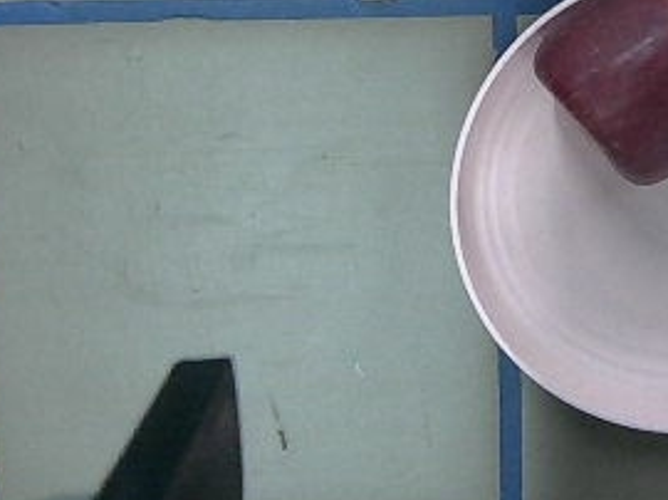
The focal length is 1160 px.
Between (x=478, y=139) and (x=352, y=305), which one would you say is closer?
(x=478, y=139)

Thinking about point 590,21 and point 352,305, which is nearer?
point 590,21

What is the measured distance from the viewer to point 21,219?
0.523 meters

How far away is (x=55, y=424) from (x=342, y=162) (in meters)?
0.176

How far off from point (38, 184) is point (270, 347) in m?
0.121

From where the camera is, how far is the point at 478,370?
514mm

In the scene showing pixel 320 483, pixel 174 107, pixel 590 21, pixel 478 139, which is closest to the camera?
pixel 590 21

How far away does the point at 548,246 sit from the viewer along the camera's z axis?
487 mm

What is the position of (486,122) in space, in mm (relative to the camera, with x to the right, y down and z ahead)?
(61, -51, 463)

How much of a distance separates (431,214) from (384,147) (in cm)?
3.5

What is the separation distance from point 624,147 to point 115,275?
23.5 cm

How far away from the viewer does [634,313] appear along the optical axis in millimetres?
491

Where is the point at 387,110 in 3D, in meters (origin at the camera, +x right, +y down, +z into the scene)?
(0.022, -0.059, 0.487)

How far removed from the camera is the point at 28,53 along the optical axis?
1.647ft

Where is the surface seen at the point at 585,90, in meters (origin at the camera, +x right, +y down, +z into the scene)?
(0.088, -0.056, 0.401)

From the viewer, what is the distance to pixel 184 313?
525 millimetres

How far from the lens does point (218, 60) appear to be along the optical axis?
49.1 cm

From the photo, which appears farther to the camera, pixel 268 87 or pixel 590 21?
pixel 268 87

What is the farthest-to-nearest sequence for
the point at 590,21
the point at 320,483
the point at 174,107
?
1. the point at 320,483
2. the point at 174,107
3. the point at 590,21

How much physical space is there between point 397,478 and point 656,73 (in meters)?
0.230

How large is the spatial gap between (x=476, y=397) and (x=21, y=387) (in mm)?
200

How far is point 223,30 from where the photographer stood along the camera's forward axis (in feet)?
1.600

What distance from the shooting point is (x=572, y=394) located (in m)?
0.488
